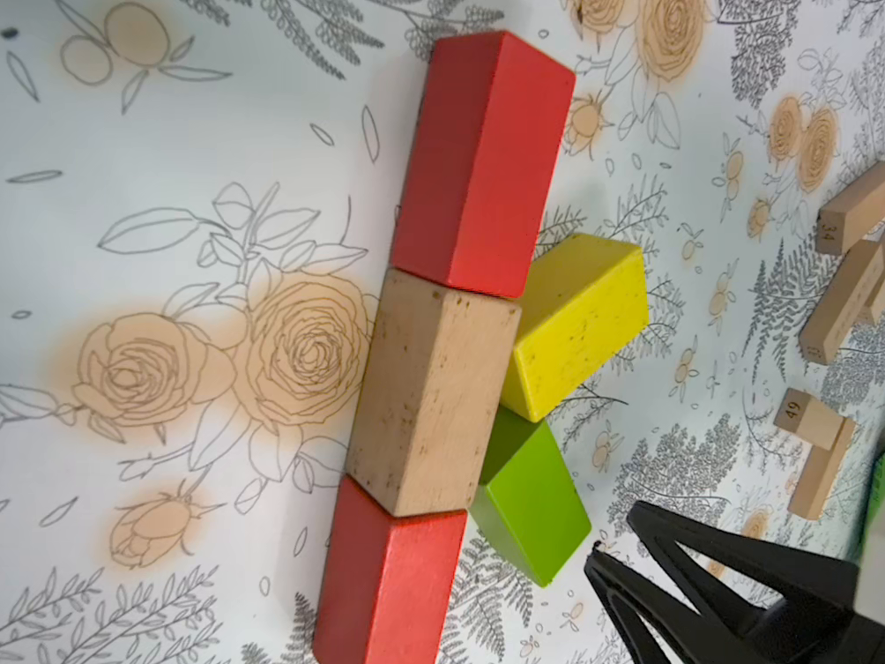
**Question:** Do you think the yellow block near (586, 287) or the red block near (498, 93) is closer to the camera?
**Answer:** the red block

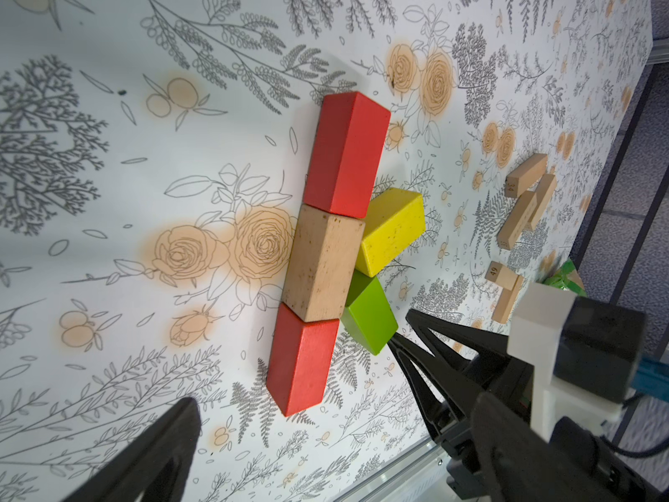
**Question:** Do you think the green block near (368, 318) or the red block near (354, 121) is closer to the camera?
**Answer:** the red block

